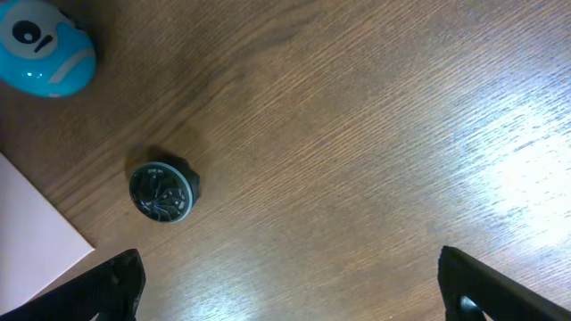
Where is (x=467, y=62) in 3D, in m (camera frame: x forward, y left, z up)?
(0.186, -0.120, 0.063)

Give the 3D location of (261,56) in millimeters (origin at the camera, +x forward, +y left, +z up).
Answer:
(205, 15, 73)

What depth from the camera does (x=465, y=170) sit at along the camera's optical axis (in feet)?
0.682

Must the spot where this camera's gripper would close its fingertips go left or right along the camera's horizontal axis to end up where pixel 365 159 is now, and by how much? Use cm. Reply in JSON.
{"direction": "right", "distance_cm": 6.2}

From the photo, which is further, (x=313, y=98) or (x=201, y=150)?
(x=201, y=150)

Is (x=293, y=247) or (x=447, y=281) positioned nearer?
(x=447, y=281)

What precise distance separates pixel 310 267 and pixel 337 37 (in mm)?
186

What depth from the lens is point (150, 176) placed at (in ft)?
0.728

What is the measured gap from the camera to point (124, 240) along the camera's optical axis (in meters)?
0.275

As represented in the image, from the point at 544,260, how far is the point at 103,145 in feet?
1.202

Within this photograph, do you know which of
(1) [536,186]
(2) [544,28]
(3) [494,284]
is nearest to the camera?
(3) [494,284]

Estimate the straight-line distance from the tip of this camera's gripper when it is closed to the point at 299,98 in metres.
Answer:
0.140

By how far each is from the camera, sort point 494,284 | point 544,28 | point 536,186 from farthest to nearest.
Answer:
point 536,186 > point 544,28 > point 494,284

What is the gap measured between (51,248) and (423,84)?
0.373 metres

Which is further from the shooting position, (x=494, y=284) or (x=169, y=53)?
(x=169, y=53)

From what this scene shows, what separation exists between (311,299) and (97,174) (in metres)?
0.224

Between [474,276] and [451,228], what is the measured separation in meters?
0.171

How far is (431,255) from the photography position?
0.764ft

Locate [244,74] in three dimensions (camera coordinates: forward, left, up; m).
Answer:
(0.210, 0.028, 0.062)

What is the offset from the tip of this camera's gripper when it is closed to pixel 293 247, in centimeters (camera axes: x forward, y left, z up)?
(15.5, -1.0, -4.1)

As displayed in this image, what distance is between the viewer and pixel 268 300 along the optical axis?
10.72 inches

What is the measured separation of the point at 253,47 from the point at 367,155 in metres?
0.113

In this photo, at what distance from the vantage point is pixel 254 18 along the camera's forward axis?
0.648 ft

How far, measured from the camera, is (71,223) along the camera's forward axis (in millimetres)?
279

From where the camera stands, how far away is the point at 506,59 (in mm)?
183

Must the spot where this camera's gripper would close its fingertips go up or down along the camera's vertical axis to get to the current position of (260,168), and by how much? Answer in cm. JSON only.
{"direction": "up", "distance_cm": 2.7}

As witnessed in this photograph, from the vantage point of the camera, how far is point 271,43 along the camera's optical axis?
201 millimetres
